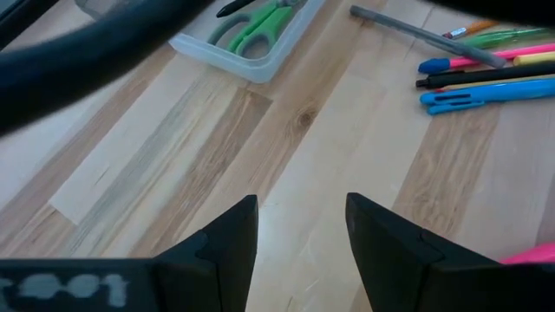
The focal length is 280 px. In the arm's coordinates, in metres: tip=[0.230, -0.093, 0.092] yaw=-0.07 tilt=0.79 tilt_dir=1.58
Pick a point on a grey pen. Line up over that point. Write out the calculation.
Grey pen: pixel (425, 35)
Going straight down, the gripper lands at: (306, 246)
Offset right in the picture ≈ 0.119 m
Offset up in the picture ≈ 0.186 m
Picture right, in the arm's axes = (cos(yaw), sin(yaw)) = (cos(-0.07), sin(-0.07)) = (0.998, -0.070)
Picture up, in the arm's axes = (-sin(yaw), cos(yaw)) = (0.070, 0.998)
Move = offset right × picture right + offset up × picture up = 0.119 × (0.998, -0.070) + 0.186 × (0.070, 0.998) = (0.132, 0.177) m
Goal = tip + move = (0.230, -0.093) + (0.132, 0.177) = (0.362, 0.084) m
Distance to move = √(0.132² + 0.177²) = 0.221 m
Lined up before the move (within 0.02 m)? 0.221 ≥ 0.02, so no
